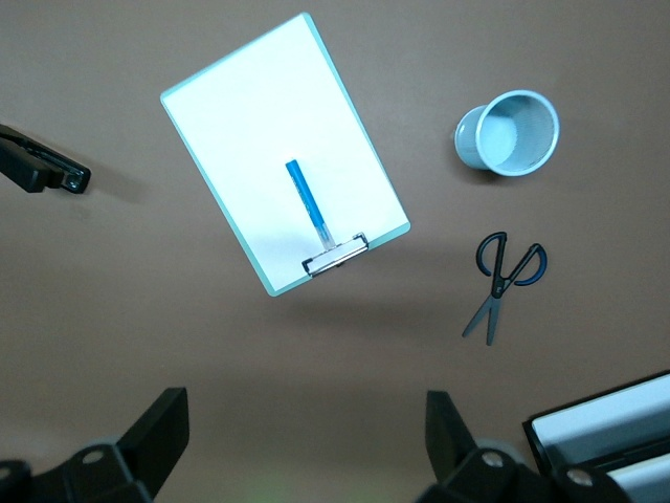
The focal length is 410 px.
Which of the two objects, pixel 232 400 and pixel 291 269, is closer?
pixel 291 269

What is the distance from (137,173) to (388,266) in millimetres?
368

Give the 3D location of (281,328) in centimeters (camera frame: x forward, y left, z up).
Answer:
(58.9, 8.2, -10.9)

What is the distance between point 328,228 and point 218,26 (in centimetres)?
29.4

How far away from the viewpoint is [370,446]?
62.3 centimetres

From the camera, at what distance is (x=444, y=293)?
572 mm

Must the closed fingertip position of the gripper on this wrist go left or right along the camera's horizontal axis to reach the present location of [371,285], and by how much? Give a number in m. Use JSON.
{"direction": "right", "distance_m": 0.058}

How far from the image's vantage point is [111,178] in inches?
21.76

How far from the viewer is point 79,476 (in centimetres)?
9.8

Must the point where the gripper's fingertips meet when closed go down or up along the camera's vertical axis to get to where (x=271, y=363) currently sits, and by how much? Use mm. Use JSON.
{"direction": "down", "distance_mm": 103}

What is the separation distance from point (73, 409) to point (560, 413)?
73.4cm

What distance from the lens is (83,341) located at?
1.972 ft

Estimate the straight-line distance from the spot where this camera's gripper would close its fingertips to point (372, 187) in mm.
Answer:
412

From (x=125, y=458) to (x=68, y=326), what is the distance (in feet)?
1.955

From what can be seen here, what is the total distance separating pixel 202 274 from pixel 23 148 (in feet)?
0.936

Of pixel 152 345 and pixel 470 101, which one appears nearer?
pixel 470 101

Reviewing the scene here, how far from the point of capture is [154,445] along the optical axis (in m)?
0.122

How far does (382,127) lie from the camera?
53.0 cm

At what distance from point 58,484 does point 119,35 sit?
1.891 feet

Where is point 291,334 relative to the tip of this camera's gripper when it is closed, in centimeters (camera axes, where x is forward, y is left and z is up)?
(42.7, 5.6, -5.9)

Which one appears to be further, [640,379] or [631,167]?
[640,379]

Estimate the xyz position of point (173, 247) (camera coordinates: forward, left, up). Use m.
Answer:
(0.570, 0.232, 0.008)

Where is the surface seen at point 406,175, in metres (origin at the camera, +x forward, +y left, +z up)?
(0.542, -0.092, 0.104)

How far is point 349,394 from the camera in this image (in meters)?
0.607

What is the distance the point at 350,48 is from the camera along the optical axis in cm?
51.2
